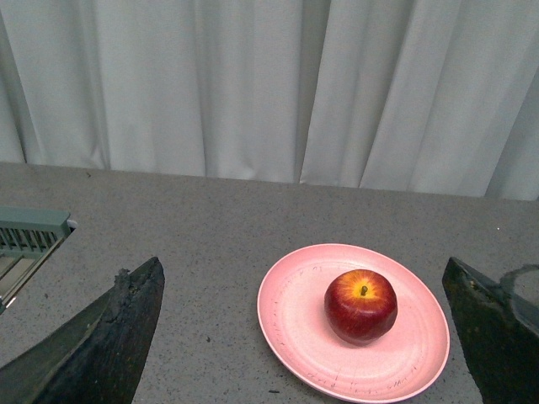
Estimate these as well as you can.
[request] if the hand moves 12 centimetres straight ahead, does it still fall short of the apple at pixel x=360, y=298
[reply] yes
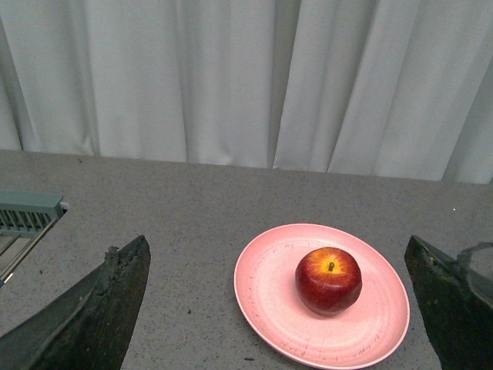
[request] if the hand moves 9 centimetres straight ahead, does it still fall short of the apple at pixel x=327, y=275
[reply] yes
